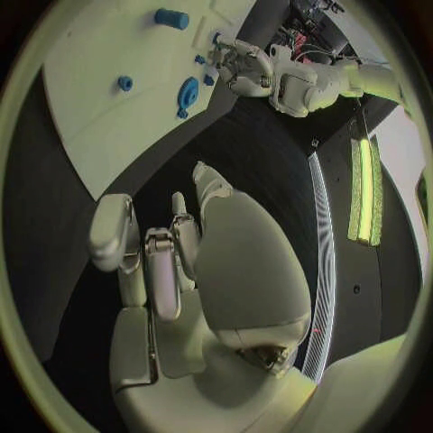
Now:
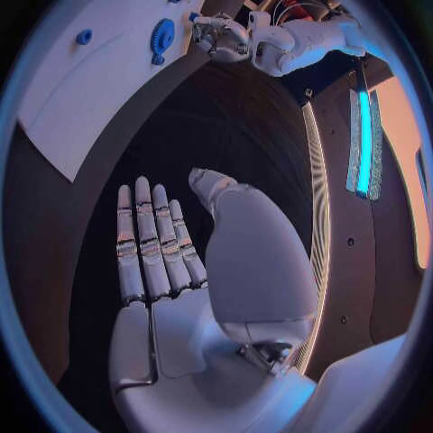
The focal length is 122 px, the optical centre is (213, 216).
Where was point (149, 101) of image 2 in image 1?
[171, 145]
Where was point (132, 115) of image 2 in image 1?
[156, 155]
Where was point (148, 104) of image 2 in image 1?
[170, 147]
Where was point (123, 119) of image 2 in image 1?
[148, 157]
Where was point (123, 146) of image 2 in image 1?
[144, 180]
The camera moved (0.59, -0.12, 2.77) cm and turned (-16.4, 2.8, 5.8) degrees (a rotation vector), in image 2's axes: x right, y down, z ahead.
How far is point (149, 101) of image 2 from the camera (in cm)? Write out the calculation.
Match in image 1: (171, 145)
Lens distortion: too large to triangulate
Depth ≈ 24.1 cm
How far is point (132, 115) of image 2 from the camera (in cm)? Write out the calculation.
Match in image 1: (156, 155)
Lens distortion: too large to triangulate
Depth ≈ 20.6 cm
